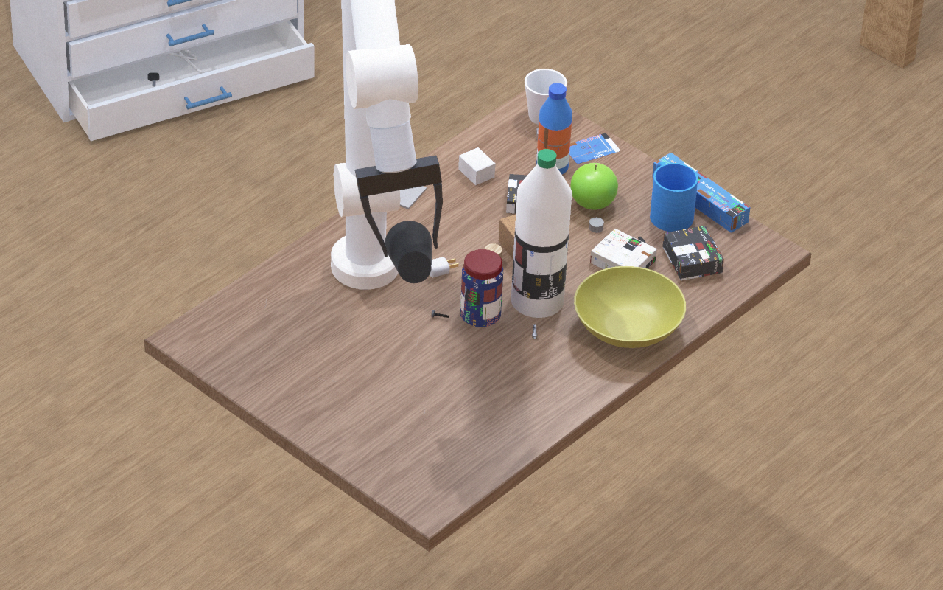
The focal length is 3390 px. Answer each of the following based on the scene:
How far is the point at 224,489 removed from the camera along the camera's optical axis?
657.1 centimetres

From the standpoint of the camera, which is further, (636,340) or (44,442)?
(44,442)

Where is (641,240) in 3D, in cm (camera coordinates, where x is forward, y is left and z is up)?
(572.0, -28.6, 9.3)

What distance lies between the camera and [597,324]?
18.246 feet

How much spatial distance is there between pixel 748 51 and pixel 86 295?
5.469ft

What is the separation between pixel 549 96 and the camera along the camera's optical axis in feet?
18.885

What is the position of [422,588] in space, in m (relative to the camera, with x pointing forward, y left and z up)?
(6.395, 0.092, -0.554)

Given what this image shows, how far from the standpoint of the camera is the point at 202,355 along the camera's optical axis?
17.986 feet

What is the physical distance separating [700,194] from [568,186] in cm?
39.9

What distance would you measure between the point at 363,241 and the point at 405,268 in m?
0.436

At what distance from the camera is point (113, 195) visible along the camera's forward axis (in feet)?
23.647

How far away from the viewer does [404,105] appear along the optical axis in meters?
5.092

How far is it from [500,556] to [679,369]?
2.125ft

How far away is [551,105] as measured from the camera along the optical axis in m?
5.761

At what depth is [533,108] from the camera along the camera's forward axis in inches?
233.31

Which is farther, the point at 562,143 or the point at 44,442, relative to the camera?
the point at 44,442

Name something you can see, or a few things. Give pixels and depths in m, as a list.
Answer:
- jar [482, 288]: 5.491 m
- box [692, 253]: 5.662 m

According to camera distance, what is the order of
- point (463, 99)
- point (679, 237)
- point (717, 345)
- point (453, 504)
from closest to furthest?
point (453, 504) → point (679, 237) → point (717, 345) → point (463, 99)
